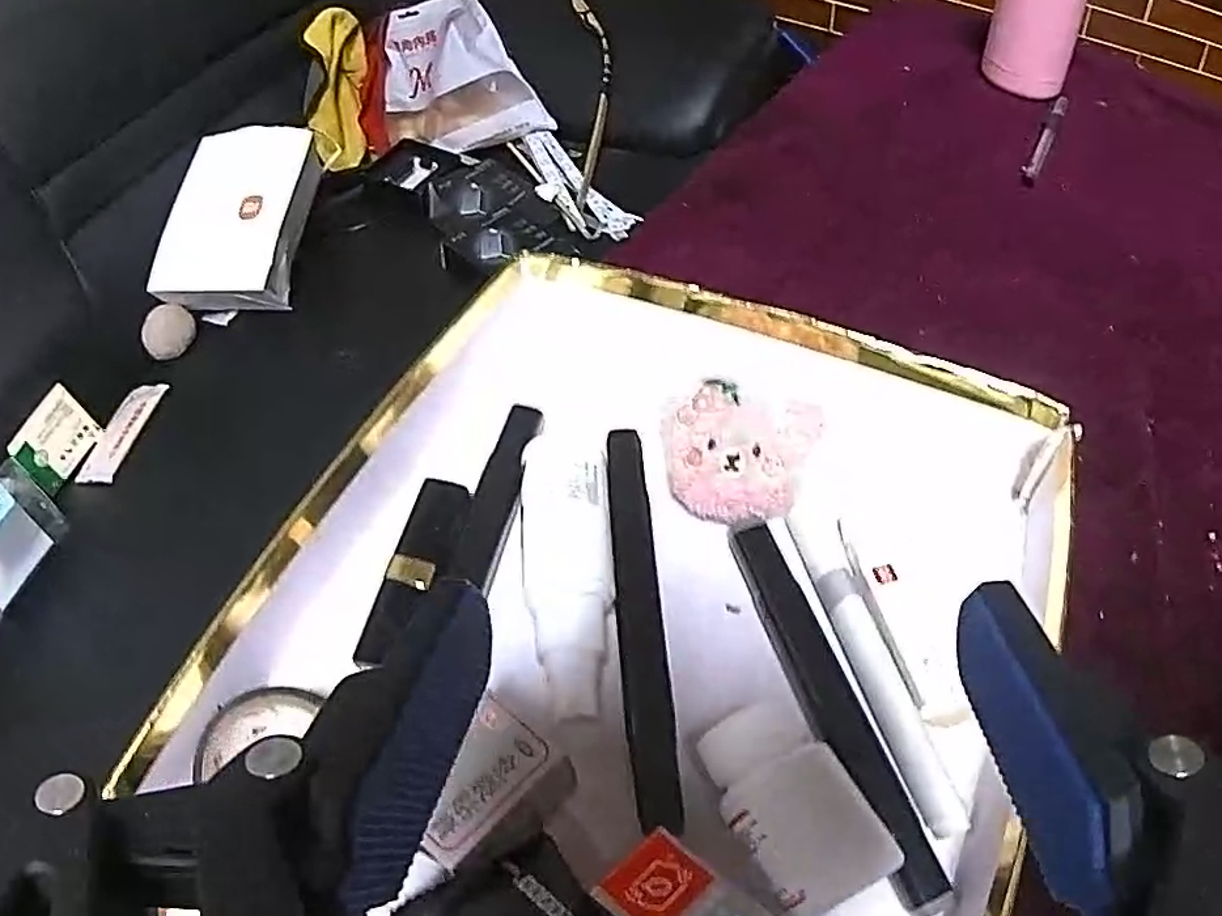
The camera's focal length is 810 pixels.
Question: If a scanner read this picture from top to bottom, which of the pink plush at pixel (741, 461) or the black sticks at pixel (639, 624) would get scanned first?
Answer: the pink plush

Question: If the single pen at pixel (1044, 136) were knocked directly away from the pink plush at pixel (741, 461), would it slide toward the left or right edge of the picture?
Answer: right

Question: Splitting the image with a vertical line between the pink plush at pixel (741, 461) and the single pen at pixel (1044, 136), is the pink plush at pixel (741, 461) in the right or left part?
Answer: left

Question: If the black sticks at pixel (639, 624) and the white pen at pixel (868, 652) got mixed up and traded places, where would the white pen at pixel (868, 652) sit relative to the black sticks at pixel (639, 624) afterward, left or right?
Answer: left

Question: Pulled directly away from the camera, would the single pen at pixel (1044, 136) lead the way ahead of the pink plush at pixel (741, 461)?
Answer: yes

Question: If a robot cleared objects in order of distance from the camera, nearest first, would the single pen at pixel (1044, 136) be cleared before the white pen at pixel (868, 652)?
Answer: no

